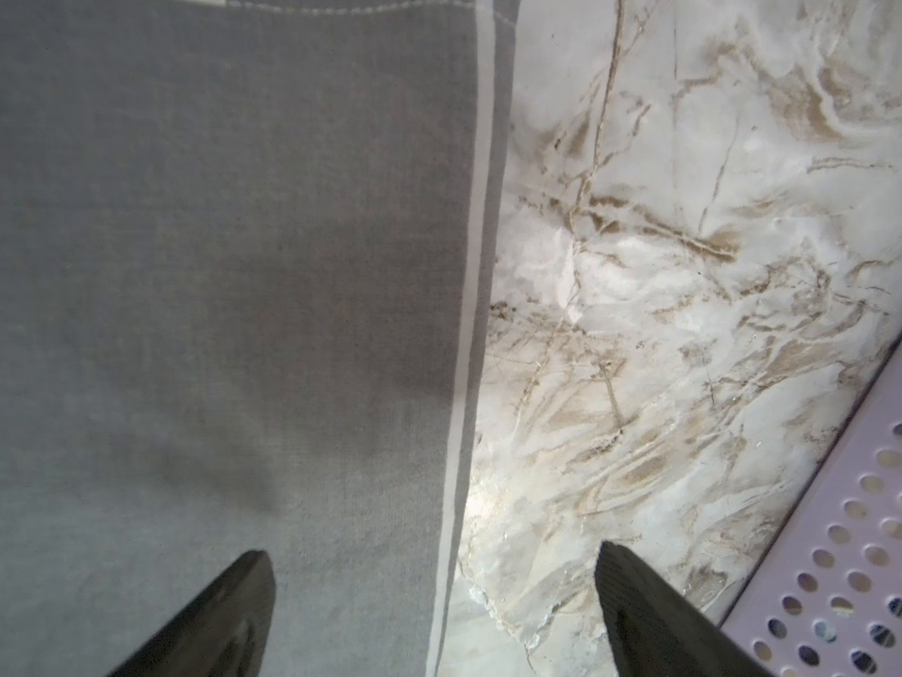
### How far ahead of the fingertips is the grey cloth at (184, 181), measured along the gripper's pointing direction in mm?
Something like 26 mm.

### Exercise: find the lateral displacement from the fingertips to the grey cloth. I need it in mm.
55 mm left, roughly.

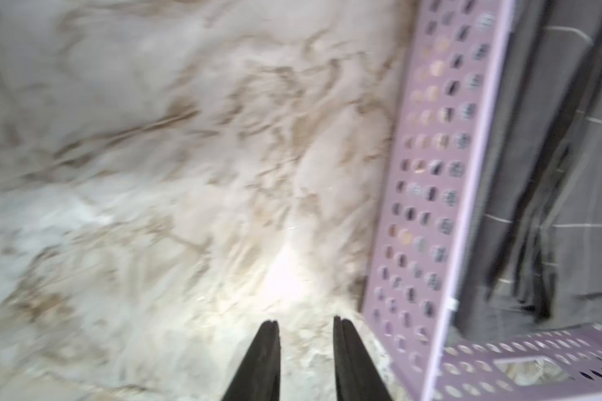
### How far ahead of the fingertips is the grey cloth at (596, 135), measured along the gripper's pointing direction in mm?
Something like 95 mm.

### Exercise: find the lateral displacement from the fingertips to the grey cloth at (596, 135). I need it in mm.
174 mm right, roughly.

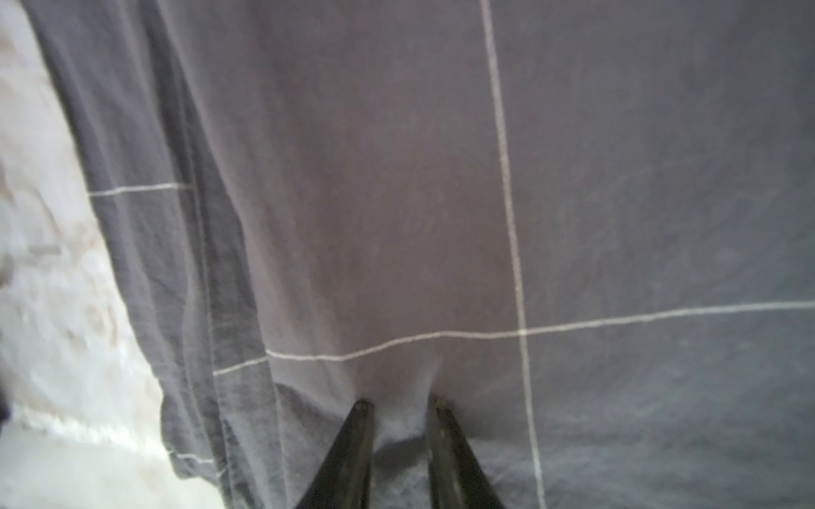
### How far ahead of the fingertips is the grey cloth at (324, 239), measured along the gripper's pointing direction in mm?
Something like 15 mm.

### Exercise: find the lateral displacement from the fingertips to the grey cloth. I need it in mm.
24 mm left, roughly.

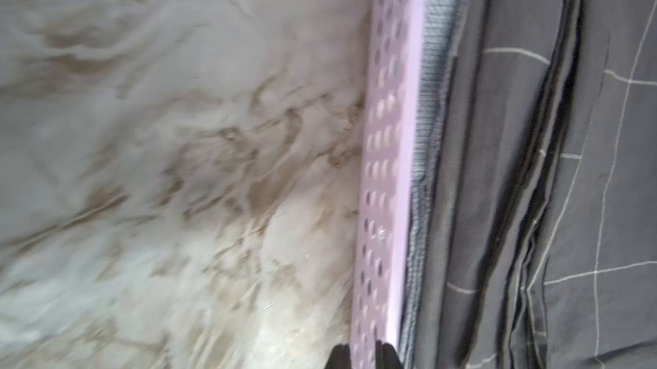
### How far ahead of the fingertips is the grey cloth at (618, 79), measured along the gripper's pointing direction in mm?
Something like 81 mm.

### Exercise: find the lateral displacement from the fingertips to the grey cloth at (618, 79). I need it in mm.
123 mm right, roughly.

